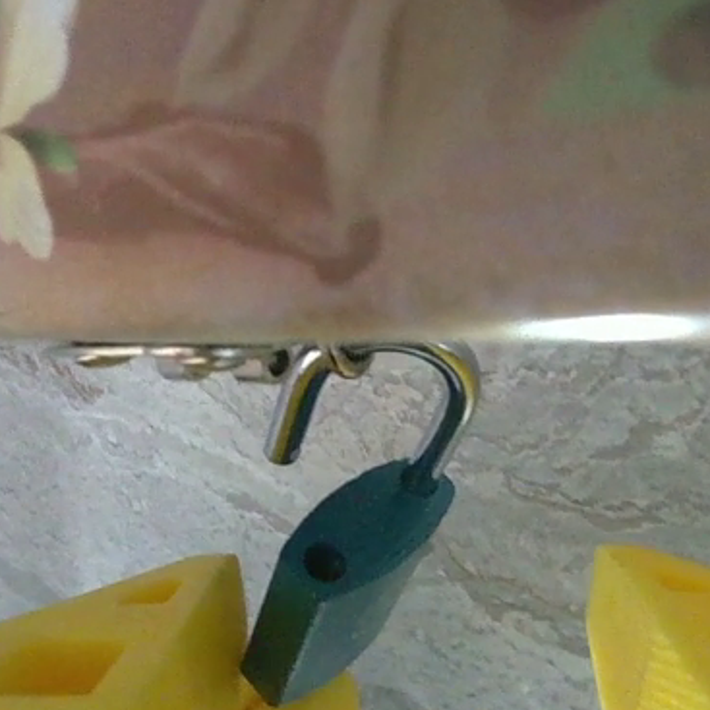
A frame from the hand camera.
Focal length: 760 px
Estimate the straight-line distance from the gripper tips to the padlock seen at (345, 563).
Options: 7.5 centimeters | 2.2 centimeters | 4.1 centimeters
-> 2.2 centimeters
